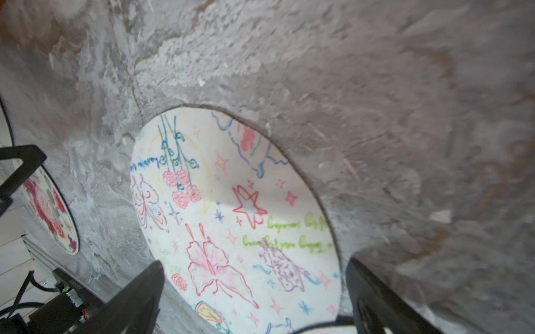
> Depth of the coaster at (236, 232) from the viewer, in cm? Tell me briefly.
Approximately 12.5 centimeters.
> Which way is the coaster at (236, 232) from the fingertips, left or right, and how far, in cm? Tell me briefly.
Should be 1.5 centimeters left.
